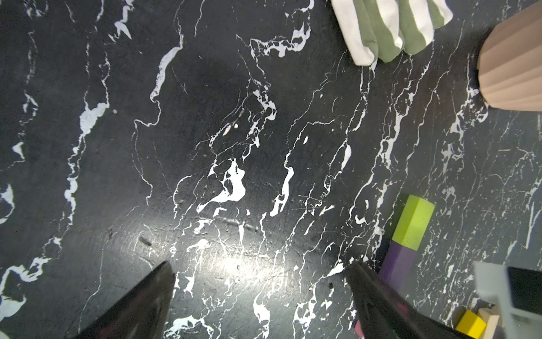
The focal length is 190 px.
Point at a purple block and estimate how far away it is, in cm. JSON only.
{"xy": [394, 272], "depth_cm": 23.5}
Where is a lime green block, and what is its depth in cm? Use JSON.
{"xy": [416, 213], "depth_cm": 23.4}
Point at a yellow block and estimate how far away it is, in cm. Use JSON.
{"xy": [471, 325], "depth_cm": 29.8}
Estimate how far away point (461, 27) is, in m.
0.238
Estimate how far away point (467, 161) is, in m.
0.269
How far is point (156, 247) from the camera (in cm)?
17.5
